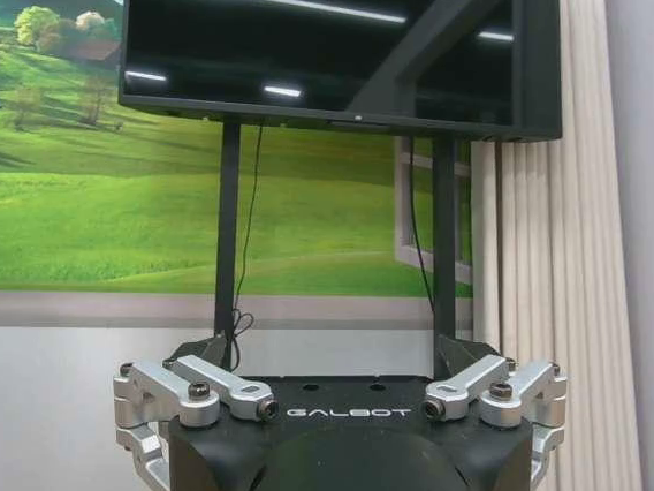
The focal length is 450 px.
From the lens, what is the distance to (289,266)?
1.138 m

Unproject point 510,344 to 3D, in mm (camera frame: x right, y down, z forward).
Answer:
(426, 229, 1059)

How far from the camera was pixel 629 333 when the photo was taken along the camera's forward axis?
110.5cm

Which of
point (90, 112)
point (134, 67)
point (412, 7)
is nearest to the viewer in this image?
point (134, 67)

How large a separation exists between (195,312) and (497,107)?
85.1 centimetres

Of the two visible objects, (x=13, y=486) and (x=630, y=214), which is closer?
(x=13, y=486)

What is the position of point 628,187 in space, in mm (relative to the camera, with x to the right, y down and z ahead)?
(757, -147, 1149)

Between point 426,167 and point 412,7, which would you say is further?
point 426,167

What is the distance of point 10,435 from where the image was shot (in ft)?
3.315

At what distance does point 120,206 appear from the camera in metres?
1.087

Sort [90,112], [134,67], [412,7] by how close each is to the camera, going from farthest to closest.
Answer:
[90,112]
[412,7]
[134,67]

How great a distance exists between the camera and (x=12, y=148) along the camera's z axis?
105.8 cm

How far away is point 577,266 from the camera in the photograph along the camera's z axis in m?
1.100

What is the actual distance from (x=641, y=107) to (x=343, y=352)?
0.946m

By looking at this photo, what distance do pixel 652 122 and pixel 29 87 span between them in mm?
1514

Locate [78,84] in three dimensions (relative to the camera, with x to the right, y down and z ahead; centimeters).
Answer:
(-62.1, -40.3, 109.4)

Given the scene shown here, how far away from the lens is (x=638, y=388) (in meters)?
1.113

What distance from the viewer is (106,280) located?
42.07 inches

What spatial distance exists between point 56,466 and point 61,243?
51.8 centimetres

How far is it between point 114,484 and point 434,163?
1.083 meters

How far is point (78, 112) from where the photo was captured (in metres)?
1.089

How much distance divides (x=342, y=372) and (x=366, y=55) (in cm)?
74.9

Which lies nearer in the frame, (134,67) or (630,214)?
(134,67)
